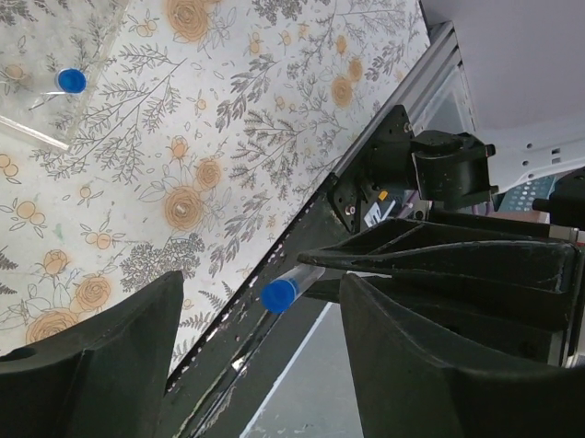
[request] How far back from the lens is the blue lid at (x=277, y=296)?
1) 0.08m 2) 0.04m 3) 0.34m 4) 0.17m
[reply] 4) 0.17m
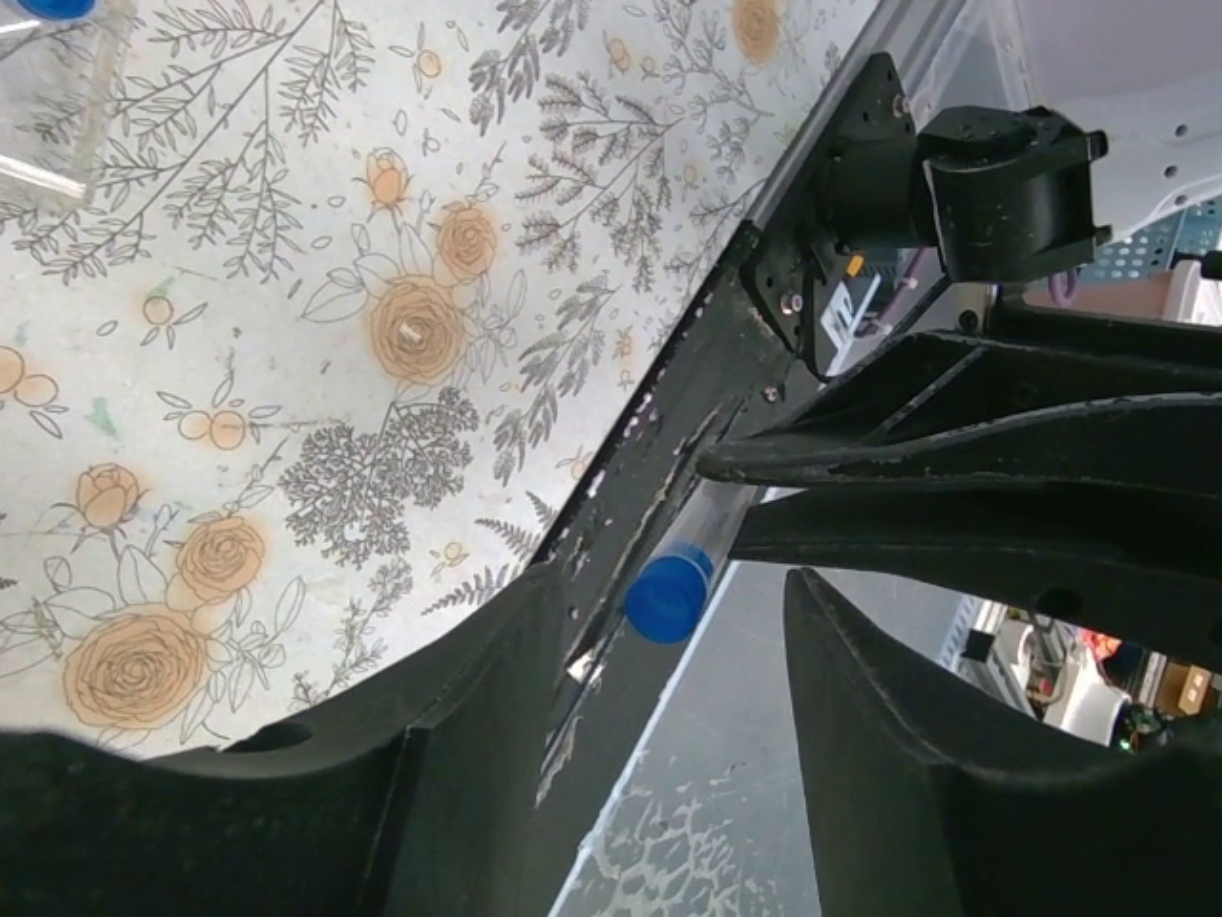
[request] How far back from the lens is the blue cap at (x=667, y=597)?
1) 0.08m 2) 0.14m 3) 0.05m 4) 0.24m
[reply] 2) 0.14m
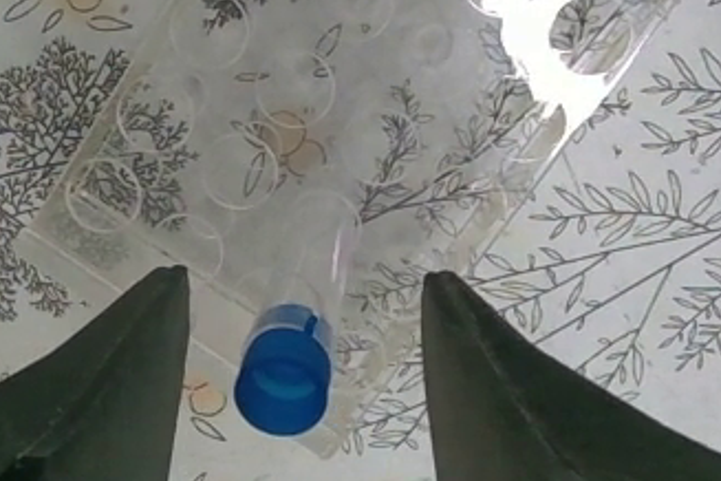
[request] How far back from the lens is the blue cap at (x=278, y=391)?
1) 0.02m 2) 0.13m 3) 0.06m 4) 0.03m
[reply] 2) 0.13m
